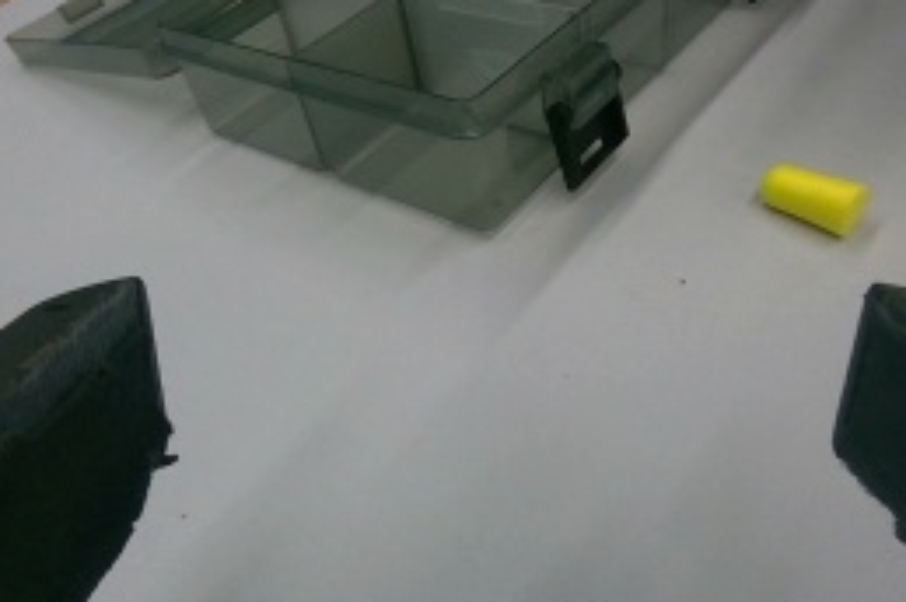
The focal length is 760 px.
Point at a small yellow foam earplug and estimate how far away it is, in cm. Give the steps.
Pixel: (806, 194)
Endpoints: (764, 180), (863, 213)
Size in the image = sqrt((863 - 764)^2 + (213 - 180)^2) = 104 px
Actual size ≈ 2.5 cm
Depth = focal length * actual size / size in the image = 760 * 2.5 / 104 = 18.3 cm
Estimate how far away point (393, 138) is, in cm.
20.5
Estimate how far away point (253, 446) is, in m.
0.173
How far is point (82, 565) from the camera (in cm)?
8.0
